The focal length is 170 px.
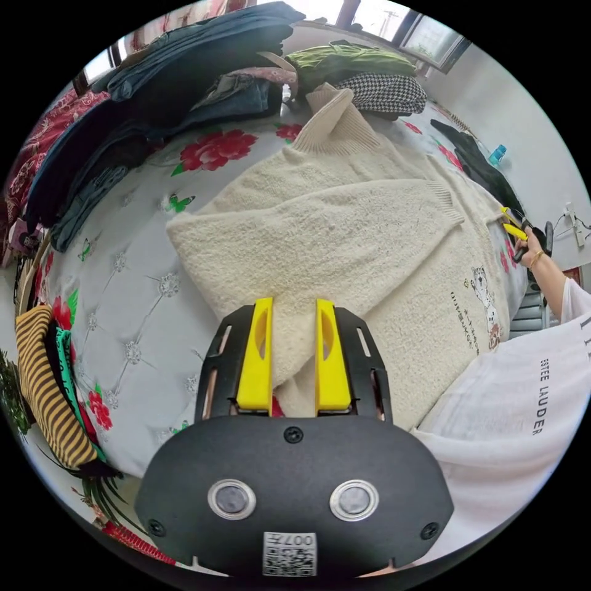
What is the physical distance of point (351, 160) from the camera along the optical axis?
24.4 centimetres

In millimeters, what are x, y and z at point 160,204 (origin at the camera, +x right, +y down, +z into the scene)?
(-234, -164, 213)

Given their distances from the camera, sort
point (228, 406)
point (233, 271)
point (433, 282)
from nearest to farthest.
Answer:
point (228, 406) → point (233, 271) → point (433, 282)

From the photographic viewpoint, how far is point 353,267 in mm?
197

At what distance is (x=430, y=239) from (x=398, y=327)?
16.2 centimetres

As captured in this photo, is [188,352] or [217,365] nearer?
[217,365]

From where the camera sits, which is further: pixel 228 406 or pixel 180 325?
pixel 180 325

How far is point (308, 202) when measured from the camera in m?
0.203

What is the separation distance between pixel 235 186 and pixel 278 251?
5.53 inches

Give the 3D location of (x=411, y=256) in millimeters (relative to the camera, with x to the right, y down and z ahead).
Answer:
(165, -64, 216)

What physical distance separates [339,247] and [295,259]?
58 millimetres

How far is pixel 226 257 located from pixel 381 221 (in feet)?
0.694

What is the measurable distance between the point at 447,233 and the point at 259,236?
1.115 feet

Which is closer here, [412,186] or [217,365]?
[217,365]

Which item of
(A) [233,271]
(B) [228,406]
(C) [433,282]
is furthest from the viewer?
(C) [433,282]

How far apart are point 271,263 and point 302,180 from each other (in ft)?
0.525

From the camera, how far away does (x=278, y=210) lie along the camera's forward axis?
0.195m

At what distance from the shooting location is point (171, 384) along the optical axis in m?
0.184

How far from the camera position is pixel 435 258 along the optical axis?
0.236m

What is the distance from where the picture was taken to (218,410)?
0.185 feet

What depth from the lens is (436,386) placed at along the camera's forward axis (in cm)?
20.7

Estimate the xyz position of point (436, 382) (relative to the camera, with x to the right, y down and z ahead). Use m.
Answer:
(0.224, 0.133, 0.208)

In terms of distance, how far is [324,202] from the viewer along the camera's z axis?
8.11 inches
